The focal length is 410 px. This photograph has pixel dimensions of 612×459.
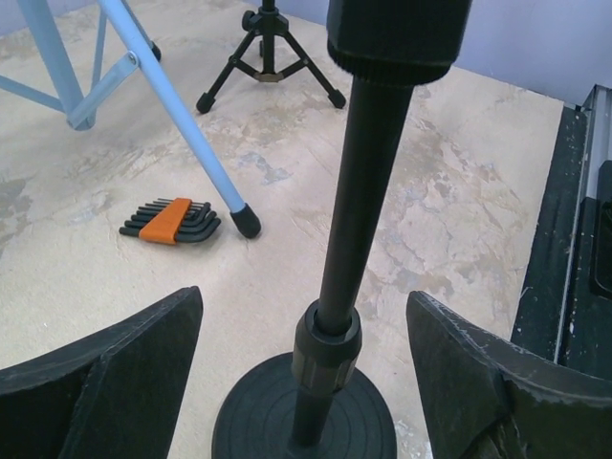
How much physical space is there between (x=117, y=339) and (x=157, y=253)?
25.4 centimetres

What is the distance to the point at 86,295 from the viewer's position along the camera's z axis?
1.016ft

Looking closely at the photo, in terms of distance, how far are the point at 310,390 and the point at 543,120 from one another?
51.3 centimetres

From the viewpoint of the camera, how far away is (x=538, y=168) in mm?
448

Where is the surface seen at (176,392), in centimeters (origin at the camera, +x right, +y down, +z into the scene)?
(-3.8, 4.8, 12.3)

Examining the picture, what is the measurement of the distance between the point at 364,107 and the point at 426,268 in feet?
0.96

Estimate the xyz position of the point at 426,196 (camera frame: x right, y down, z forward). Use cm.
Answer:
(12.0, -3.3, 40.5)

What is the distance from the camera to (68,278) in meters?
0.32

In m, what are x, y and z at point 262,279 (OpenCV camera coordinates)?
(-0.034, 0.040, 0.328)

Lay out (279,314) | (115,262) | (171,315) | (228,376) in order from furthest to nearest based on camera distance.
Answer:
1. (115,262)
2. (279,314)
3. (228,376)
4. (171,315)

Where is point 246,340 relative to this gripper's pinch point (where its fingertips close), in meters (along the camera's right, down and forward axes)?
(-0.041, 0.053, 0.144)

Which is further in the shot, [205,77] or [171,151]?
[205,77]

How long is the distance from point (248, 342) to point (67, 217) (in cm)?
19.8

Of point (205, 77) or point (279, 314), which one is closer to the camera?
point (279, 314)

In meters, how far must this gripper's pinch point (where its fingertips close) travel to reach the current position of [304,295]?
0.17

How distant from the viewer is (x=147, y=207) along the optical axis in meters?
0.36

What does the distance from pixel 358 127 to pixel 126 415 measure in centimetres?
8.0

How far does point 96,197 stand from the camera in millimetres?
377

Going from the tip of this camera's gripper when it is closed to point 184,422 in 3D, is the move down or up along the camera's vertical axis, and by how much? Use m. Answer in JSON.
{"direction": "down", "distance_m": 0.093}

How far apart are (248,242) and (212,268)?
0.124 ft

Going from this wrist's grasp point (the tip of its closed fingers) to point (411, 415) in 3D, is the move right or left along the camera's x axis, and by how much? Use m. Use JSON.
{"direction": "right", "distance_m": 0.070}

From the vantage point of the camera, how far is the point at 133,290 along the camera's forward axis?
31.5 centimetres

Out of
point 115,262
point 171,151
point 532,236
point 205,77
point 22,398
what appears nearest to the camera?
point 22,398

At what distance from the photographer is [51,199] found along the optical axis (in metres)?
0.37

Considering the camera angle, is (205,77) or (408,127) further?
(205,77)

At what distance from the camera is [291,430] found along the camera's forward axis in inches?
9.29

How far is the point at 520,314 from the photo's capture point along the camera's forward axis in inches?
12.60
